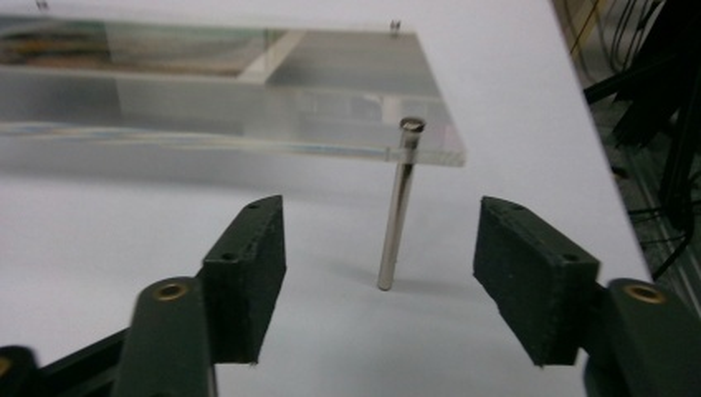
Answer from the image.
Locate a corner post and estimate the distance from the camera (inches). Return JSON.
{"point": [397, 205], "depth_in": 4.8}

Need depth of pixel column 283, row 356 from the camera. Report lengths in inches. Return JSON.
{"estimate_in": 5.0}

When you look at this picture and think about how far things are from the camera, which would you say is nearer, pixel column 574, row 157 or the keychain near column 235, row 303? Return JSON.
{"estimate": null}

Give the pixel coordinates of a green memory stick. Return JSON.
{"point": null}

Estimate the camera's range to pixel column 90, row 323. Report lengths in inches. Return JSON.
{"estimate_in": 5.2}

